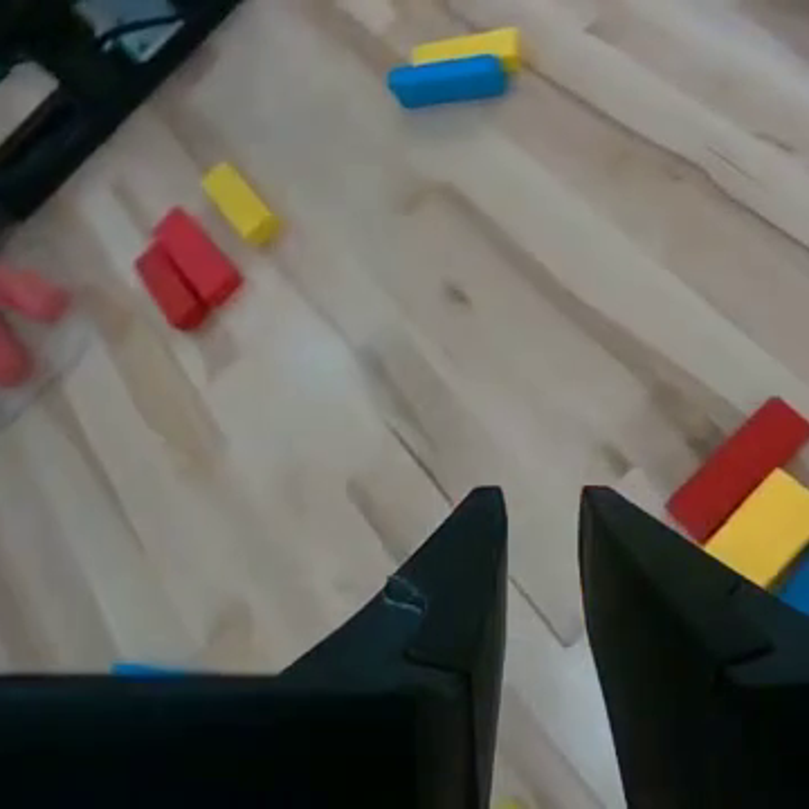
Question: Was the camera aimed too far right to have the yellow block at (x=776, y=520) centred?
Answer: No.

Question: Does `assert z(the yellow block at (x=776, y=520)) <= z(the narrow yellow wooden brick at (x=497, y=43))` pass, with z the distance along the camera's optical axis?
Answer: Yes.

Question: If the arm carries something sideways from the narrow yellow wooden brick at (x=497, y=43) to the yellow block at (x=776, y=520), which direction does it move across the picture, left or right?
Answer: Right.

Question: Suppose a half-photo thumbnail must exclude the red block at (x=756, y=450). Which half, right or left, should it show?
Answer: Left.

Question: Assuming grippers parked at each side edge of the image and the closer one picks things up, will the right gripper pick up the red block at (x=756, y=450)?
Answer: Yes.

